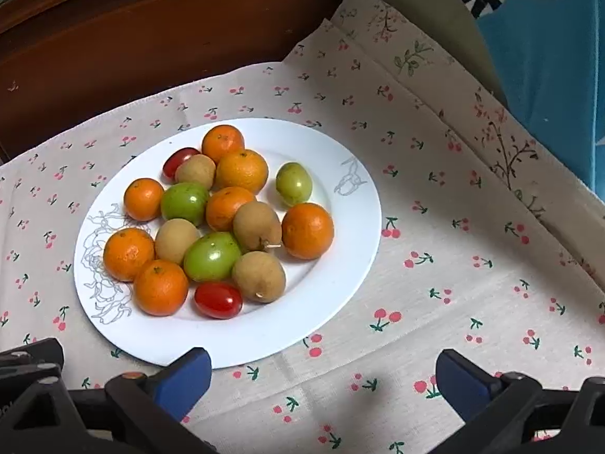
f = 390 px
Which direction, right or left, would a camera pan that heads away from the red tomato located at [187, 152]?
right

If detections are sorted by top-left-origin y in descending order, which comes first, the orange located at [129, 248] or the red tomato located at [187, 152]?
the orange

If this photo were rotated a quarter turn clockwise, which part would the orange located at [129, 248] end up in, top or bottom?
top

